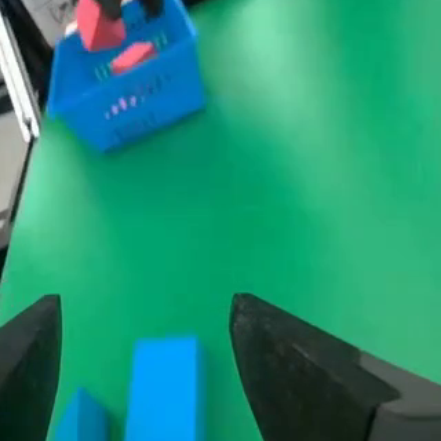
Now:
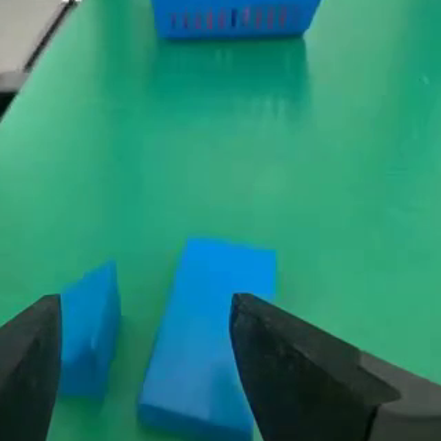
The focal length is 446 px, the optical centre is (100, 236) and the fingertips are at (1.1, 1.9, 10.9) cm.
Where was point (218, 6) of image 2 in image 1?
[136, 115]
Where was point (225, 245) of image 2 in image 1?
[165, 339]
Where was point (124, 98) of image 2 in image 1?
[87, 214]
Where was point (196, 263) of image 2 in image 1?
[146, 361]
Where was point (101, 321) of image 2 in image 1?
[79, 435]
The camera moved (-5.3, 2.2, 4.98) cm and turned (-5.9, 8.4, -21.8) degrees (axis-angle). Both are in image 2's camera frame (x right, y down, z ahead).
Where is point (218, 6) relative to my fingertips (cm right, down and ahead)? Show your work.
In image 1: (136, 115)
Lens distortion: small
Without the rotation = (136, 115) rotated by (5.9, -8.4, 21.8) degrees = (124, 77)
Parallax in x = 124 − 218 = -94 px
Pixels from centre = 124 − 100 = 24 px
Depth = (focal length × move right − pixels from centre × move ahead) / parallax = (446 × (-5.3) − 24 × 4.98) / (-94) = (-2363.8 − 119.52) / (-94) = -2483.32 / (-94) = 26.4 cm
Right of the camera ≈ 7.0 cm
Down from the camera ≈ -13.8 cm
Offset = (right, down, depth) − fingertips = (7.0, -13.8, 26.4) − (1.1, 1.9, 10.9) = (5.9, -15.7, 15.5) cm
Is that point where the fingertips would close? no
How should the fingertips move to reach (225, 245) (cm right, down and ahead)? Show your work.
In image 1: (165, 339)
Lens distortion: small
Without the rotation = (165, 339) rotated by (5.9, -8.4, 21.8) degrees = (67, 296)
Parallax in x = 67 − 225 = -158 px
Pixels from centre = 67 − 100 = -33 px
Depth = (focal length × move right − pixels from centre × move ahead) / parallax = (446 × (-5.3) − (-33) × 4.98) / (-158) = (-2363.8 − (-164.34)) / (-158) = -2199.46 / (-158) = 13.9 cm
Right of the camera = (x − centre x) × depth / focal length = (225 − 100) × 13.9 / 446 = 3.9 cm
Down from the camera = (y − centre y) × depth / focal length = (245 − 236) × 13.9 / 446 = 0.3 cm
Offset = (right, down, depth) − fingertips = (3.9, 0.3, 13.9) − (1.1, 1.9, 10.9) = (2.8, -1.6, 3.0) cm
Is that point where the fingertips would close? no
